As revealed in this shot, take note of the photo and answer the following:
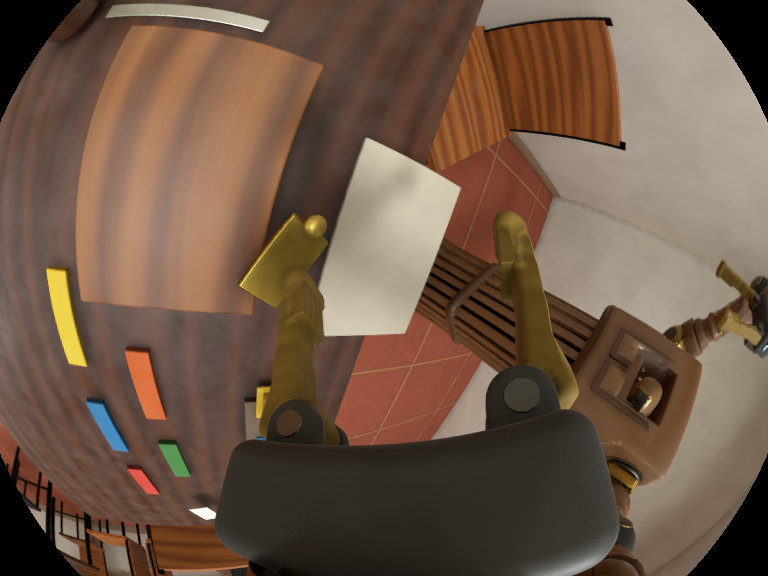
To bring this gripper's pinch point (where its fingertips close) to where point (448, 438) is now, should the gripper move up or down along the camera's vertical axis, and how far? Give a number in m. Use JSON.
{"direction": "down", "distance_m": 0.044}

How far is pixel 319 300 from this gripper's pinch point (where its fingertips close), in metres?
0.05

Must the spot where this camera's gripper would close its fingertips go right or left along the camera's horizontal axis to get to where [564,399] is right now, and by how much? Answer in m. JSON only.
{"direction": "right", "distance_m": 0.036}

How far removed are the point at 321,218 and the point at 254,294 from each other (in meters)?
0.07

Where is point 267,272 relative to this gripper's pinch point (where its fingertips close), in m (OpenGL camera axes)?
(-0.084, -0.005, -0.016)

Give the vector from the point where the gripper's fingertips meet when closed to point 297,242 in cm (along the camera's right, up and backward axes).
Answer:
(-6.5, 1.4, -1.9)

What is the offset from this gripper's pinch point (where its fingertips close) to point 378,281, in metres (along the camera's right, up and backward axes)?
(-0.015, -0.007, -0.160)

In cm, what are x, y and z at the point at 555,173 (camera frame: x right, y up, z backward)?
(136.5, 91.1, -153.8)

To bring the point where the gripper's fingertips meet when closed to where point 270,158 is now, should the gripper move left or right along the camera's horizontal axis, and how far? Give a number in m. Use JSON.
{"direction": "left", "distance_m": 0.077}

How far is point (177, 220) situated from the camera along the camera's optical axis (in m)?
0.11

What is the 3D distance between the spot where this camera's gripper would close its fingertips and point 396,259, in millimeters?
161

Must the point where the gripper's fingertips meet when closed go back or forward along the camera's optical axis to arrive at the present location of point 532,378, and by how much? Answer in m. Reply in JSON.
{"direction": "back", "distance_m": 0.084}

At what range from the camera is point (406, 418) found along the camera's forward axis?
88.33 inches

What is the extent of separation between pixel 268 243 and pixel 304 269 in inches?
1.23

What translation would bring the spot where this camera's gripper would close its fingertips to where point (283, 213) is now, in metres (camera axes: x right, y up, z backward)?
(-0.099, 0.052, -0.073)

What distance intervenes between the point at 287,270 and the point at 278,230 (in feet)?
0.09

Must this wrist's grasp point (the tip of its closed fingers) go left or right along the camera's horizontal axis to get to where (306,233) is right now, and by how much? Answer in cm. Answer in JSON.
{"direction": "left", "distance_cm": 5.8}

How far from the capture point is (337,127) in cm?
19.6

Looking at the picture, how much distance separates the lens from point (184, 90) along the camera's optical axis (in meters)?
0.08

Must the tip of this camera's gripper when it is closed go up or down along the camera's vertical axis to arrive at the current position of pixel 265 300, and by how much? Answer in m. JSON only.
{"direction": "down", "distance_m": 0.023}
